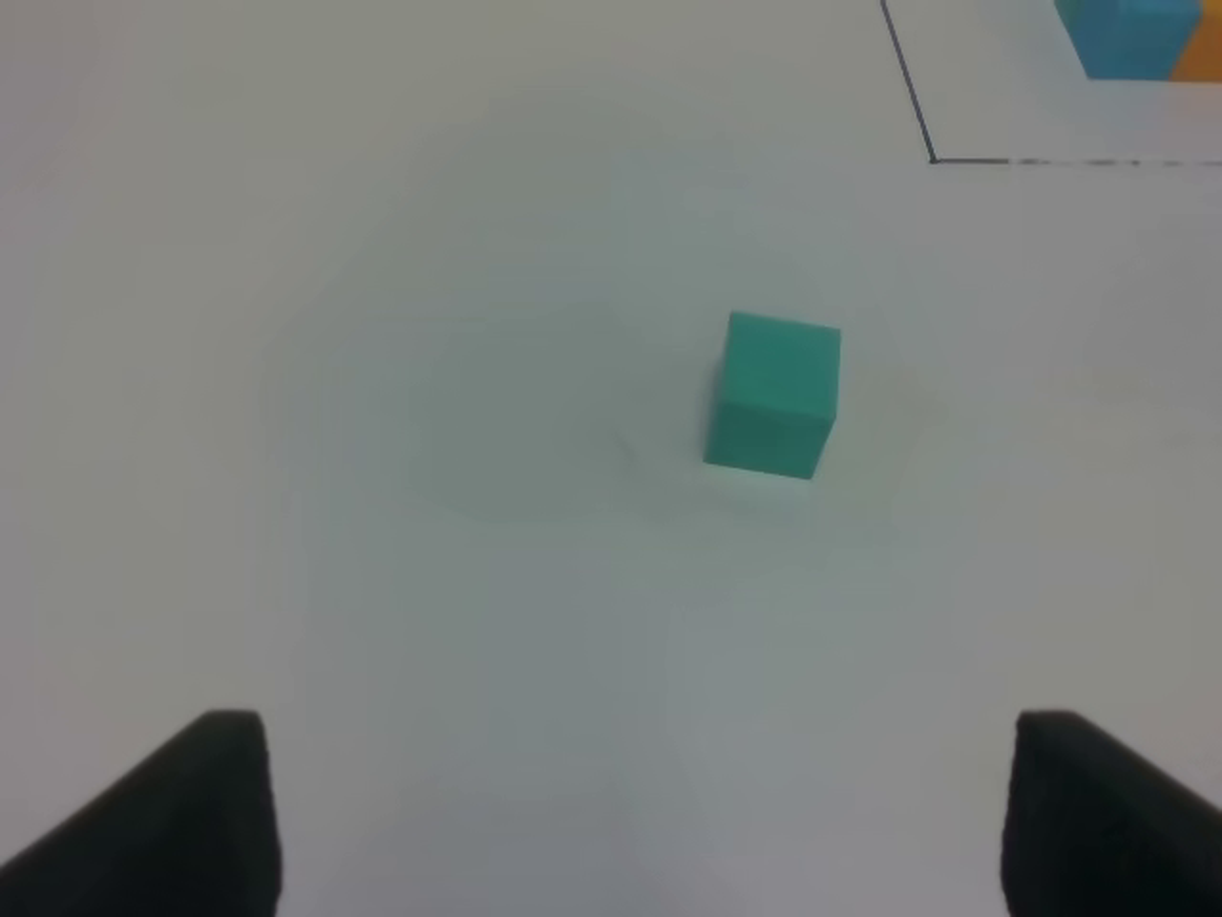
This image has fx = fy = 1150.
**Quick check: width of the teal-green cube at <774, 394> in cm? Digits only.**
4.1

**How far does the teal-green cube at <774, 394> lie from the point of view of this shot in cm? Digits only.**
38.6

